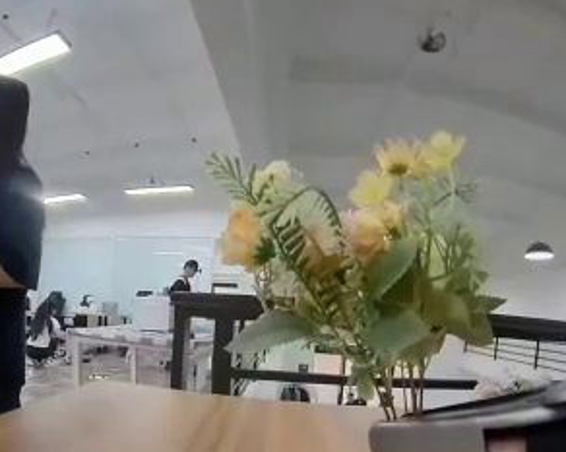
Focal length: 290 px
**How far is point 70,150 from where the picture was taken?
A. 7 feet
B. 14 feet**
B

**How far is point 62,266 from where the picture was taken?
A. 46 feet
B. 8 feet
C. 15 feet
D. 26 feet**
C

**How far is point 132,80 from where the picture was taken?
A. 5 feet
B. 10 feet**
B

**How far is point 278,445 from where the picture was taken, in feet?**
1 foot

**How far is point 179,97 from where the picture was taken?
A. 11 feet
B. 8 feet**
A

**How far is point 167,66 from where the picture was taken?
A. 5 feet
B. 10 feet**
B

**Depth estimate for point 101,241, please.
A. 7 feet
B. 15 feet**
B

